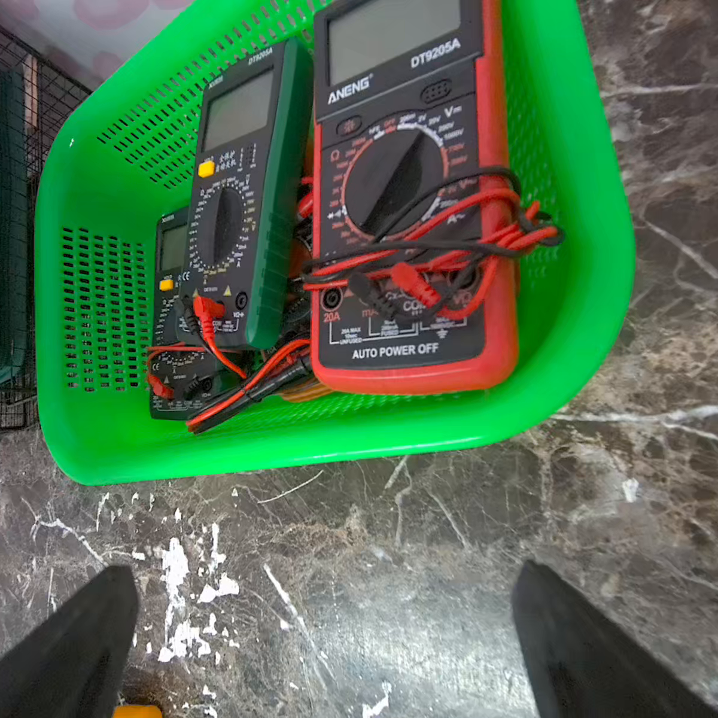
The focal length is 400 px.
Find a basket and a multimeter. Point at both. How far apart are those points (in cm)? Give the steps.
Basket: pixel (118, 170), depth: about 34.5 cm
Multimeter: pixel (257, 100), depth: about 23.8 cm
Gap in the image plane: about 13.8 cm
Depth gap = 34.5 - 23.8 = 10.7 cm
Distance = sqrt(gap in the image plane^2 + depth gap^2) = sqrt(13.8^2 + 10.7^2) = 17.5 cm
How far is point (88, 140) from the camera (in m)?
0.322
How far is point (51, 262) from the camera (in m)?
0.327
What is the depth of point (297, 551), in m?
0.302
